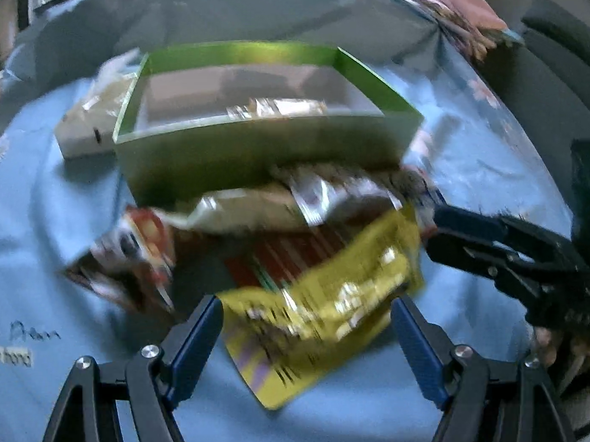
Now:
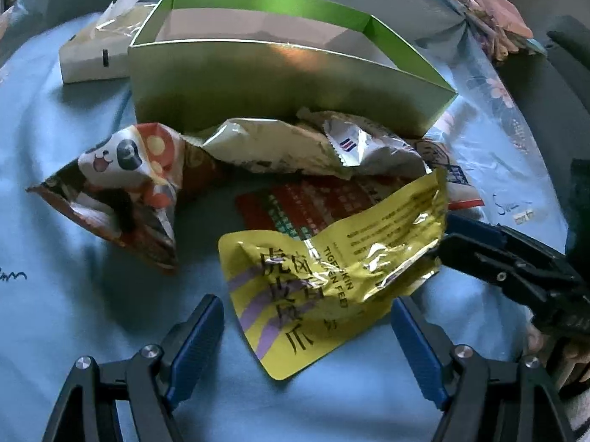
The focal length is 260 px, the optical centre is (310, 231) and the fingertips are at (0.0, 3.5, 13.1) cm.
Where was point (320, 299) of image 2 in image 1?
[299, 342]
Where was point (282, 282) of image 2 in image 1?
[265, 330]
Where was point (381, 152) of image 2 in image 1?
[345, 201]
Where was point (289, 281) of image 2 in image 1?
[271, 329]
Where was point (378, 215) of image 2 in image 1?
[345, 258]
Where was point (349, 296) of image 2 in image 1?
[324, 337]
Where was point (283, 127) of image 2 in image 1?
[253, 198]
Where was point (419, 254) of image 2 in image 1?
[386, 289]
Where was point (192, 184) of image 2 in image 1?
[186, 251]
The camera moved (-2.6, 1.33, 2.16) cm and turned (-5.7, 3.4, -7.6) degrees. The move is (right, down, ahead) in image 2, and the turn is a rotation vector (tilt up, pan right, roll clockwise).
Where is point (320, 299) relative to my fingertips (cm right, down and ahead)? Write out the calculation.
In image 1: (299, 342)
Lens distortion: small
With the camera's turn undone = (299, 342) rotated by (5.7, -3.4, 7.6) degrees = (272, 310)
Shift in x = 272 - 320 = -48 px
Pixels from centre = 272 - 310 = -38 px
Depth = (focal length * move right - pixels from centre * move ahead) / shift = (260 * (-2.6) - (-38) * 2.16) / (-48) = (-676 - (-82.08)) / (-48) = -593.92 / (-48) = 12.4 cm
Right of the camera ~ 0.5 cm
Down from the camera ~ 3.4 cm
Offset = (right, down, depth) - fingertips = (0.5, 3.4, 12.4) - (0.0, 3.5, 13.1) = (0.5, -0.1, -0.7) cm
Between the fingers? yes
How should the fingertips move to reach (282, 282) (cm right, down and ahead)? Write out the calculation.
In image 1: (265, 330)
Lens distortion: small
With the camera's turn undone = (265, 330) rotated by (5.7, -3.4, 7.6) degrees = (240, 295)
Shift in x = 240 - 282 = -42 px
Pixels from centre = 240 - 310 = -70 px
Depth = (focal length * move right - pixels from centre * move ahead) / shift = (260 * (-2.6) - (-70) * 2.16) / (-42) = (-676 - (-151.2)) / (-42) = -524.8 / (-42) = 12.5 cm
Right of the camera = (x - centre x) * depth / focal length = (282 - 310) * 12.5 / 260 = -1.3 cm
Down from the camera = (y - centre y) * depth / focal length = (282 - 231) * 12.5 / 260 = 2.5 cm
Offset = (right, down, depth) - fingertips = (-1.3, 2.5, 12.5) - (0.0, 3.5, 13.1) = (-1.3, -1.0, -0.6) cm
Between the fingers? maybe
